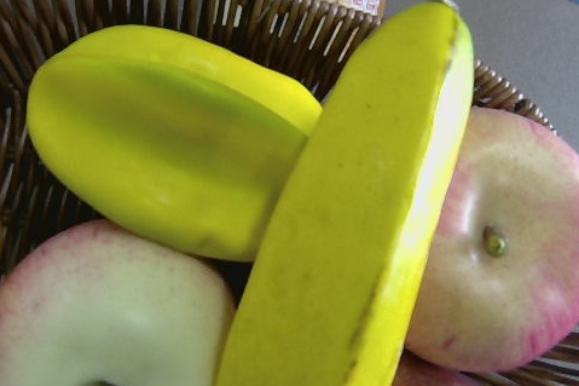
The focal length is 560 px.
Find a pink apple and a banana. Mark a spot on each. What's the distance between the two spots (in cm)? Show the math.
Pink apple: at (519, 264), depth: about 15.7 cm
Banana: at (319, 324), depth: about 12.7 cm
Gap in the image plane: about 6.1 cm
Depth gap = 15.7 - 12.7 = 3.0 cm
Distance = sqrt(gap in the image plane^2 + depth gap^2) = sqrt(6.1^2 + 3.0^2) = 6.8 cm
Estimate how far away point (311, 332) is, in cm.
12.7
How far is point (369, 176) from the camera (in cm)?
13.2
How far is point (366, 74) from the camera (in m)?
0.14
